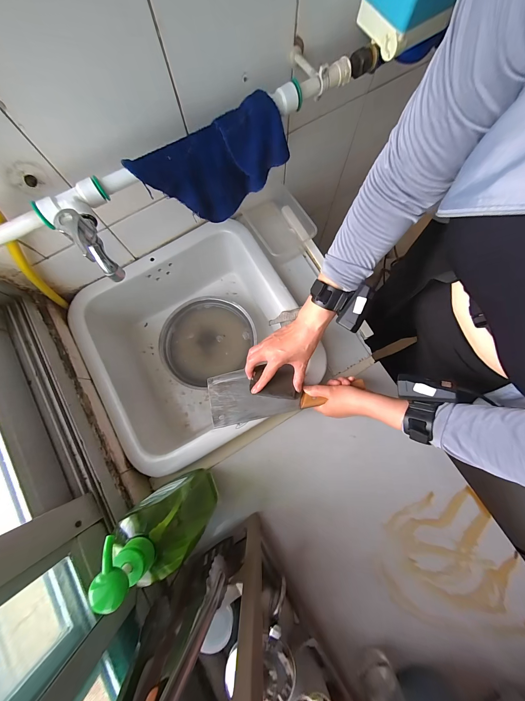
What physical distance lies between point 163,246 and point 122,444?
0.436 meters

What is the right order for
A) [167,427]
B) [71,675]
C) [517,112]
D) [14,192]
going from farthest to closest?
[167,427], [14,192], [71,675], [517,112]

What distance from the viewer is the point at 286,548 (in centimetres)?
47.8

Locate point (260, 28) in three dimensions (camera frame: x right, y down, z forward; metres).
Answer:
(-0.003, -0.478, 0.379)

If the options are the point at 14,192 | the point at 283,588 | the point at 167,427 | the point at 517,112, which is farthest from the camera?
the point at 167,427

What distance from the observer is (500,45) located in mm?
151

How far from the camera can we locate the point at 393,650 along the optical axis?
1.462 ft

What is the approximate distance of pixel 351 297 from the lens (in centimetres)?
39.1

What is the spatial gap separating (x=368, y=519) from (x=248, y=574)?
274 mm

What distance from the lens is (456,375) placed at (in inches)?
15.60

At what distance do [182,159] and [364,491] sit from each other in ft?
2.121

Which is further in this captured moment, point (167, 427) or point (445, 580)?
point (167, 427)

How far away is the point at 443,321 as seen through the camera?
411mm

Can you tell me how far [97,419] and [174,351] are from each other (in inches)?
9.11

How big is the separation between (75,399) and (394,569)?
0.662m

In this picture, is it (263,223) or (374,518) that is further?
(263,223)

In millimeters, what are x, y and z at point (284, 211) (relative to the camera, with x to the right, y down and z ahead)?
(55, -347, 636)

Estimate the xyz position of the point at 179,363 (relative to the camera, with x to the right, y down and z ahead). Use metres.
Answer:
(-0.211, 0.034, 0.644)

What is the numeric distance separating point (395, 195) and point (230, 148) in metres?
0.251

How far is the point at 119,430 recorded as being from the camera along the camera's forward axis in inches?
19.84

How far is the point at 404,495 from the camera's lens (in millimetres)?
503

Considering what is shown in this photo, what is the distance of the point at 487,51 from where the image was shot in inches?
6.18

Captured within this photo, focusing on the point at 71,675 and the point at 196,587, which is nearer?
the point at 71,675
